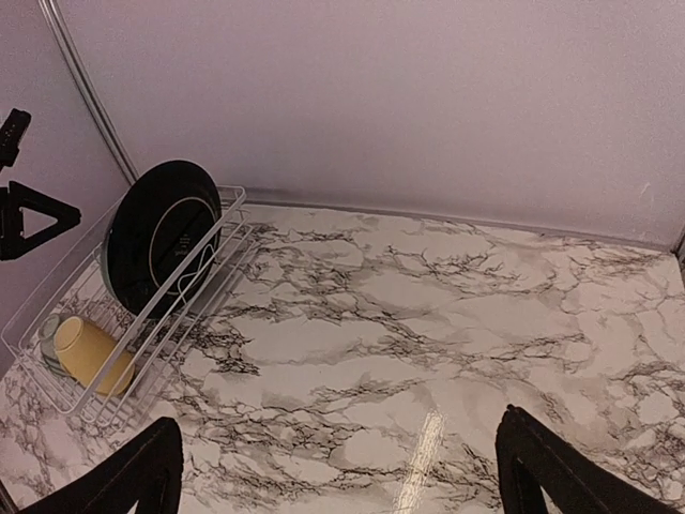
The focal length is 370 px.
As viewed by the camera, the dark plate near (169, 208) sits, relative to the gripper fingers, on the left.
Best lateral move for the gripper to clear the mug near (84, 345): right.
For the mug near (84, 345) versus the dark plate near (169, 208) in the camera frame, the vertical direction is down.
